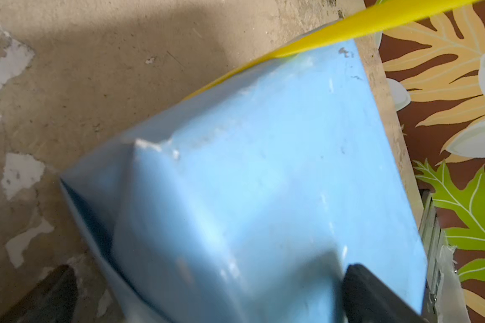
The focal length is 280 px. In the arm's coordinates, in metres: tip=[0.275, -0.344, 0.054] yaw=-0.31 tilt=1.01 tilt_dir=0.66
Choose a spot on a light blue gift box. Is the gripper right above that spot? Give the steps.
Light blue gift box: at (248, 186)
Where the gripper would land: (213, 282)
Gap right in the image ≈ -0.015 m (measured parallel to the ground, though from here the point appears right of the landing spot)
Gap up in the image ≈ 0.027 m
Image right, in the arm's axes = (cos(yaw), sin(yaw)) = (cos(-0.31), sin(-0.31)) = (0.952, -0.305)
Image up, in the arm's axes = (-sin(yaw), cos(yaw)) = (0.305, 0.952)
Move = gap right × image right + gap up × image up = -0.015 × (0.952, -0.305) + 0.027 × (0.305, 0.952) = (-0.006, 0.030) m
New position = tip + move = (0.275, -0.344) + (-0.006, 0.030) = (0.269, -0.314) m
Distance to move = √((-0.006)² + 0.030²) = 0.031 m
Lined up (within 0.02 m)? 0.031 ≥ 0.02, so no
